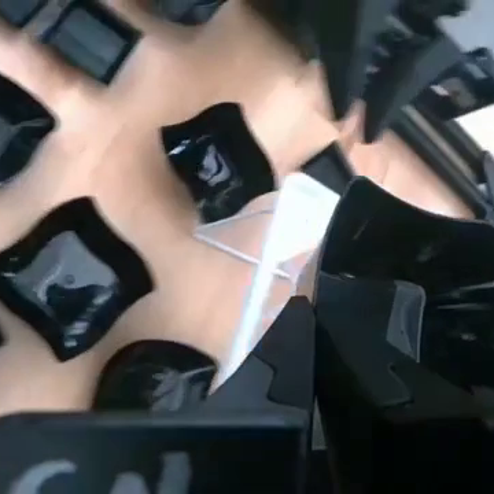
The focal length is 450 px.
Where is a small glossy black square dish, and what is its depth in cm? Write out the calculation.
Pixel: (67, 279)
Edges: (21, 317), (116, 235)
Size in pixels = sqrt((116 - 21)^2 + (317 - 235)^2) = 125 px
Actual size: about 8.4 cm
Distance from the camera = focal length * actual size / size in pixels = 450 * 8.4 / 125 = 30.2 cm
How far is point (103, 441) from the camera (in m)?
0.03
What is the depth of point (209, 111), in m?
0.38
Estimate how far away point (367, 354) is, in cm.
7.3
